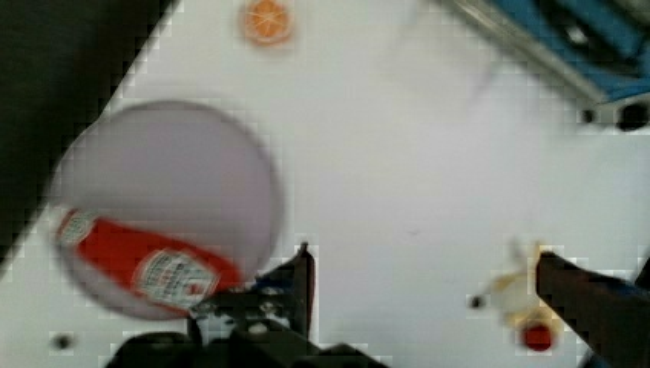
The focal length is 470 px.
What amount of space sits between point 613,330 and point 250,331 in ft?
0.321

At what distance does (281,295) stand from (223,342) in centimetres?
2.1

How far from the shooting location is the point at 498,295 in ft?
1.799

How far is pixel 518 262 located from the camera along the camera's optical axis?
0.546 meters

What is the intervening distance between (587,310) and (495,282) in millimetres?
432

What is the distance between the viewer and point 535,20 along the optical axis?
0.540 m

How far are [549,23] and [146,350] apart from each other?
56.7cm

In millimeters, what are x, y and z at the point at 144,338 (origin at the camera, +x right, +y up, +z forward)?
(-38, -33, 97)

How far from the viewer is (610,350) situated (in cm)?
12.9

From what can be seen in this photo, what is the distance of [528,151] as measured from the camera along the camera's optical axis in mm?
547

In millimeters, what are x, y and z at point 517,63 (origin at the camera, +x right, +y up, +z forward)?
(216, 134, 553)

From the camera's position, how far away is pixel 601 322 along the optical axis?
5.26 inches

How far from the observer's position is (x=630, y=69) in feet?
1.732

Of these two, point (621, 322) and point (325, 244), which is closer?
point (621, 322)

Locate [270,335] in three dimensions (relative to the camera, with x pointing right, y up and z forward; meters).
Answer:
(-0.013, -0.033, 0.099)

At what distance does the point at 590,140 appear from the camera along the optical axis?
539mm

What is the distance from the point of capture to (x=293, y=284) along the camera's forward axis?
12.7 centimetres

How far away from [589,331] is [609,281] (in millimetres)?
17

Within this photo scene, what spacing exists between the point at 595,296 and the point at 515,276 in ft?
1.437
